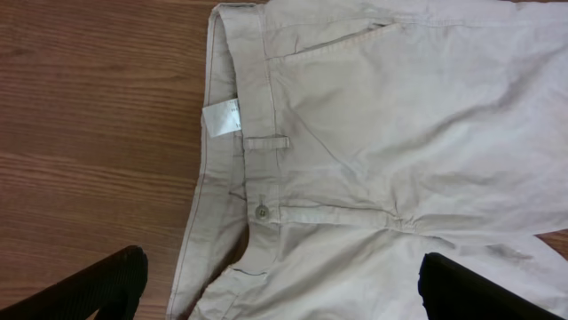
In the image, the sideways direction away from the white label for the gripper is right.
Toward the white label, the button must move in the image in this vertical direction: up.
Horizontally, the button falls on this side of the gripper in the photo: left
